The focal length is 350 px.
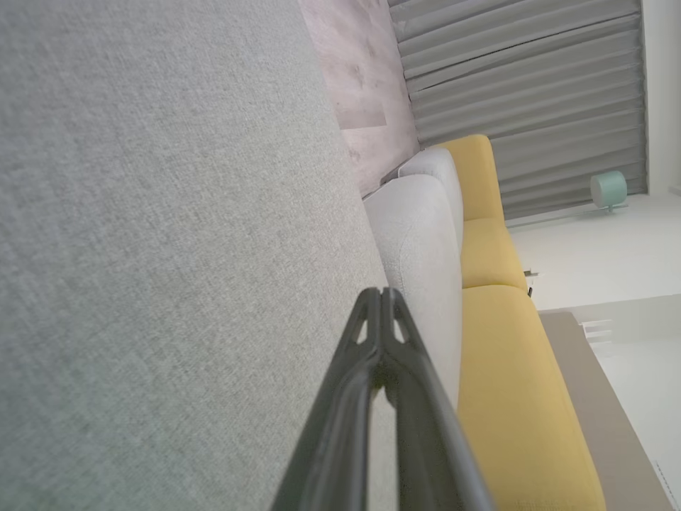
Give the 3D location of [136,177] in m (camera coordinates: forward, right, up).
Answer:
(0.135, -0.074, 0.028)

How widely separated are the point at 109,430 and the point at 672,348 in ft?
7.611

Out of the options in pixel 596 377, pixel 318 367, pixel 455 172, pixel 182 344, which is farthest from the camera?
pixel 455 172

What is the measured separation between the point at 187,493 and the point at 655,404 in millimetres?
1951

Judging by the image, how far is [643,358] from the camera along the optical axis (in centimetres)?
155.1

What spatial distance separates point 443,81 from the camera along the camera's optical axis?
3.176 metres

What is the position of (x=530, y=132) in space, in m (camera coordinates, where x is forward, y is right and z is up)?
(3.095, 1.769, 1.157)

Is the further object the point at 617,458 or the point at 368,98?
the point at 368,98

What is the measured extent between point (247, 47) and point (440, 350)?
2.240ft

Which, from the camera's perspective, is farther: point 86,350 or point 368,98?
point 368,98

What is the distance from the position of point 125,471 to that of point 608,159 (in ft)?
12.935

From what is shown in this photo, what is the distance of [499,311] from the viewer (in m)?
1.390

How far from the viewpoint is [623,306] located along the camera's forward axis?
1625 millimetres

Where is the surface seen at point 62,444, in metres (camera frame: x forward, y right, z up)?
(0.098, -0.077, -0.052)

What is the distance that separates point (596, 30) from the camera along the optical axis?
2676mm

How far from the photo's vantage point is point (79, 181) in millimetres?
117

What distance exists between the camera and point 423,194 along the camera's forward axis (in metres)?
1.148

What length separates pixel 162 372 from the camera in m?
0.128

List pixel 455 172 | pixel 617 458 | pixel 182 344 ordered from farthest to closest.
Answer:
pixel 455 172
pixel 617 458
pixel 182 344

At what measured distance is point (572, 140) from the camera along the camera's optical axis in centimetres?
300.5

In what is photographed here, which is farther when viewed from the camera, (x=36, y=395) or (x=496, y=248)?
(x=496, y=248)

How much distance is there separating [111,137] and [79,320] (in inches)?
2.54

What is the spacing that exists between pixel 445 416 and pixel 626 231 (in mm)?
3101
